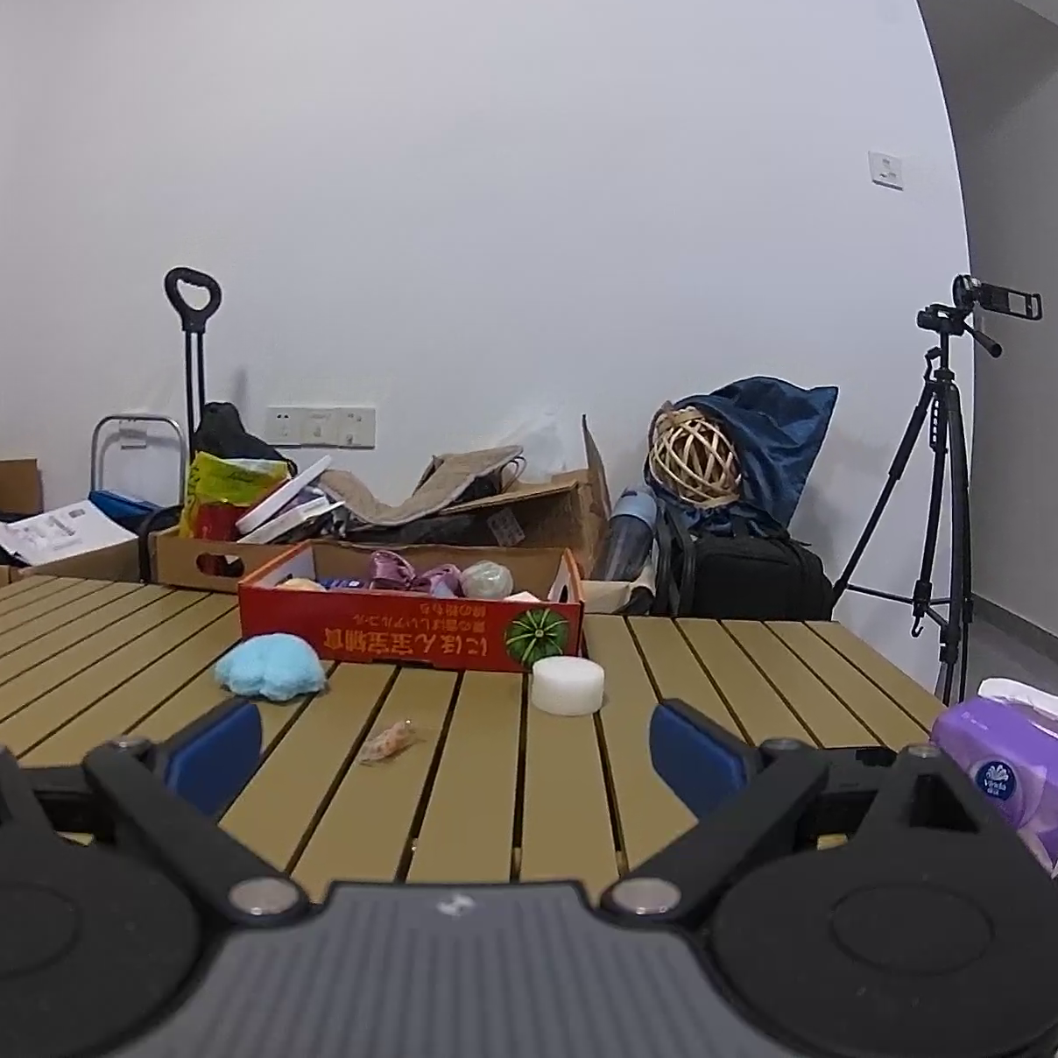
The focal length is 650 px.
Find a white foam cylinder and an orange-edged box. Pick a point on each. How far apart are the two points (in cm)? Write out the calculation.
White foam cylinder: pixel (569, 684), depth: about 49.1 cm
Orange-edged box: pixel (360, 624), depth: about 58.0 cm
Offset across the image: about 17.7 cm
Depth offset = 58.0 - 49.1 = 8.9 cm
Distance = sqrt(offset across the image^2 + depth offset^2) = sqrt(17.7^2 + 8.9^2) = 19.8 cm
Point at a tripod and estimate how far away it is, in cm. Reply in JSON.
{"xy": [939, 407], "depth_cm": 88.9}
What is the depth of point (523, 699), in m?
0.526
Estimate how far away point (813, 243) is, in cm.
112.0
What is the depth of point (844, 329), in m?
1.145
